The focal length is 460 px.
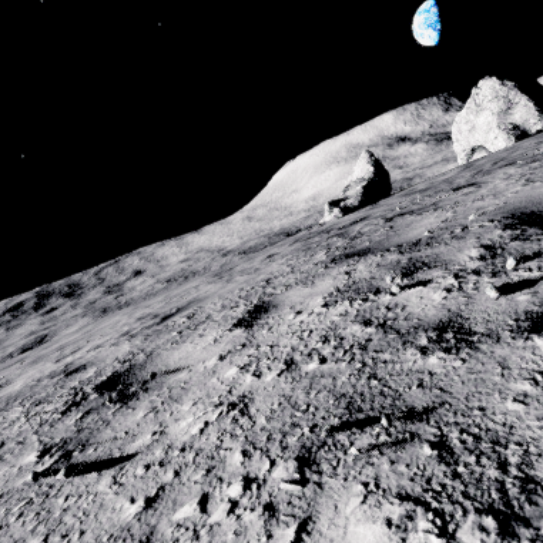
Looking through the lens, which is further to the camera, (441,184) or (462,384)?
(441,184)

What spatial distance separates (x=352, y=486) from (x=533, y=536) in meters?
0.39

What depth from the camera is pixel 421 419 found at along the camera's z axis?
1.16 m

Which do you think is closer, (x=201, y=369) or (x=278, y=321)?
(x=201, y=369)

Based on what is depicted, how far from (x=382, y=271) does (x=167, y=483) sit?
6.08ft

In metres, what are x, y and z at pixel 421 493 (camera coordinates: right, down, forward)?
(0.30, 0.44, 0.92)

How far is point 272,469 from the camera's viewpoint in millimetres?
1254

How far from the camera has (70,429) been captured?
2.51 meters

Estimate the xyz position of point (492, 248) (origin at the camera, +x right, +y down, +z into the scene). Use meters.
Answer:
(1.13, -0.12, 2.28)

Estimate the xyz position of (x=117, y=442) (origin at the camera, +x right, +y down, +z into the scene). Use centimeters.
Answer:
(-65, 72, 201)

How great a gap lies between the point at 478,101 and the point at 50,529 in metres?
35.2

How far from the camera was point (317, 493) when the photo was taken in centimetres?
107

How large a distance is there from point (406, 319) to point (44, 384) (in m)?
3.68

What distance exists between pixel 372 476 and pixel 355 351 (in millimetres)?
771

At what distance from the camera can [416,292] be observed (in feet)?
7.02

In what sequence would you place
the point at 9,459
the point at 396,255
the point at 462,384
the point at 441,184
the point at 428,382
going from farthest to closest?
the point at 441,184 → the point at 396,255 → the point at 9,459 → the point at 428,382 → the point at 462,384

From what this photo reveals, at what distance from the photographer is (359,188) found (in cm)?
1733

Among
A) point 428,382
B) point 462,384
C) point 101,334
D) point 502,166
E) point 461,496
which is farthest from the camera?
point 101,334

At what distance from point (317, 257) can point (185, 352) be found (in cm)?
226

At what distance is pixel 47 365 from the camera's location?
6.23 metres

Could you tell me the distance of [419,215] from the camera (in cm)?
483

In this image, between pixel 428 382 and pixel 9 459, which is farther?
pixel 9 459

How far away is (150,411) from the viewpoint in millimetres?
2230
